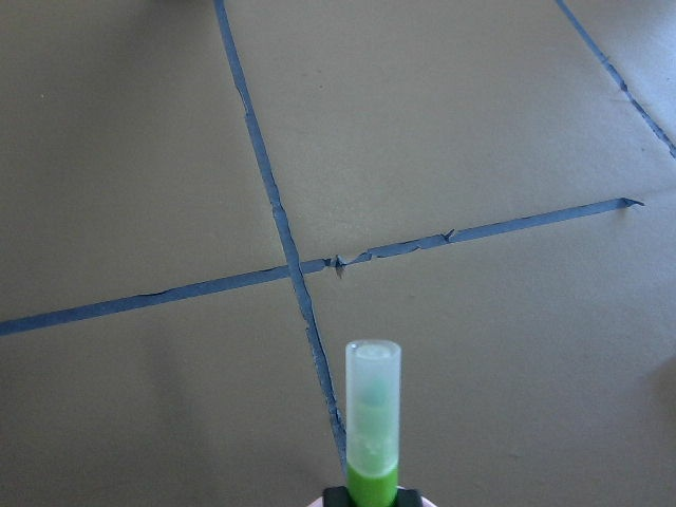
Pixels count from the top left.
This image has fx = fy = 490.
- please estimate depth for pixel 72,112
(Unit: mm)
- Approximately 421 millimeters.
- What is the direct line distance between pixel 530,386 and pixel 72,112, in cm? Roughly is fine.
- ~43 centimeters
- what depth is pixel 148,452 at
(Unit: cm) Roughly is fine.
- About 30 centimeters.
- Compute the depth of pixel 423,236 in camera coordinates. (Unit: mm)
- 399 millimeters from the camera.
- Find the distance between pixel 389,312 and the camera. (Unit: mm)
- Its depth is about 363 millimeters.
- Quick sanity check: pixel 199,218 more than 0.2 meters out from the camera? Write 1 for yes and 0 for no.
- 1
